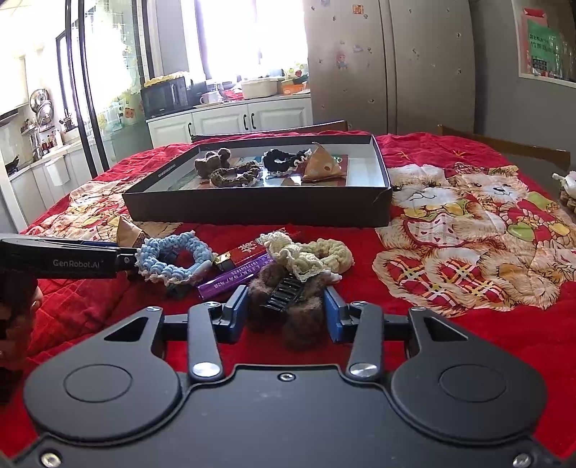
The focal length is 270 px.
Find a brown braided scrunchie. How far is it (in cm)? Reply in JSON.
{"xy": [226, 178], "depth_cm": 36.3}
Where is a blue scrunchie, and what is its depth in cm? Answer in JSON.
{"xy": [154, 270], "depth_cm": 18.1}
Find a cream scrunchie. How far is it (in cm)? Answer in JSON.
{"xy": [306, 260], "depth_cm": 14.0}
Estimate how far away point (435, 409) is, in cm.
3.8
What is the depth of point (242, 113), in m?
1.722
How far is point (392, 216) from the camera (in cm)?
25.7
